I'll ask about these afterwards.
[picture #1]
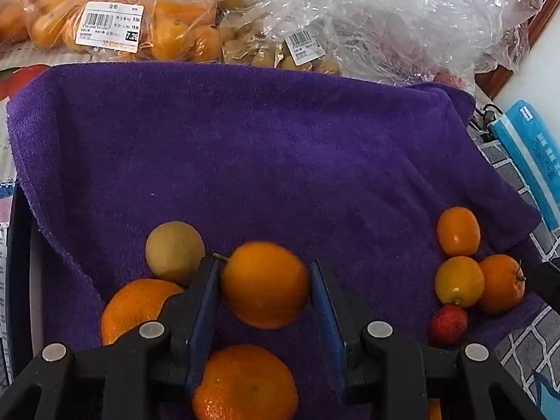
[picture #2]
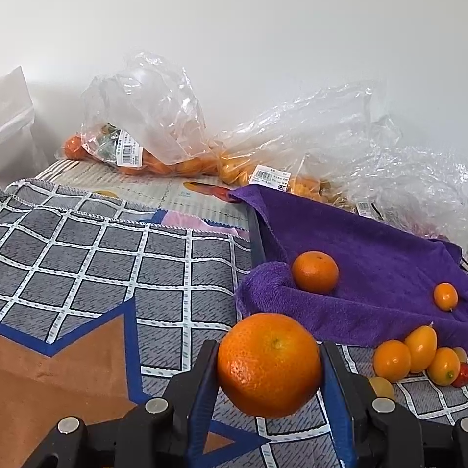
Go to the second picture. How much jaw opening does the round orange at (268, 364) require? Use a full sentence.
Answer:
The span of the round orange at (268, 364) from edge to edge is 1.5 inches.
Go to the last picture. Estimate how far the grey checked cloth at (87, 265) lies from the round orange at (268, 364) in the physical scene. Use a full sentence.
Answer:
The vector from the round orange at (268, 364) to the grey checked cloth at (87, 265) has a length of 7.1 inches.
